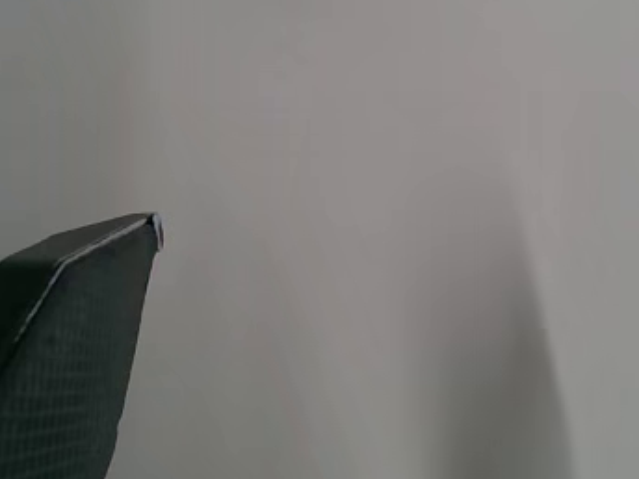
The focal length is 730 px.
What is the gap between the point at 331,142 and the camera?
0.129 m

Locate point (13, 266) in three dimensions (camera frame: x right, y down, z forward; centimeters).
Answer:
(-2.9, 0.2, 7.2)

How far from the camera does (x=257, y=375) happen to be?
108 millimetres

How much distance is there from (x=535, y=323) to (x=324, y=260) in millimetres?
36

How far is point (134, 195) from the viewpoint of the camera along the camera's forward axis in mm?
118

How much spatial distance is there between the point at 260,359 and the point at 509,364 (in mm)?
39

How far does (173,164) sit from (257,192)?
0.57 inches

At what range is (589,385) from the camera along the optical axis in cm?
11.5

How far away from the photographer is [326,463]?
0.105 meters

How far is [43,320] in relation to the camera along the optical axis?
2.68 inches

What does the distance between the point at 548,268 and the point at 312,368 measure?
0.146 feet

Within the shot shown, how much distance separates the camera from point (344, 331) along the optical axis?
114 mm

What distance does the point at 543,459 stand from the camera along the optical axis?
0.109 m

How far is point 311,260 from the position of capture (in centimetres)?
11.8

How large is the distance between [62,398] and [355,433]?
0.158ft

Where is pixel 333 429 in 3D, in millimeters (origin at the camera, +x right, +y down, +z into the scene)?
(2, 27, 107)

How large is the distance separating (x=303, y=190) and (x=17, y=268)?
0.060m

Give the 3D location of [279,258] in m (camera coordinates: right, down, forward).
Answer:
(-0.006, 0.003, 0.117)
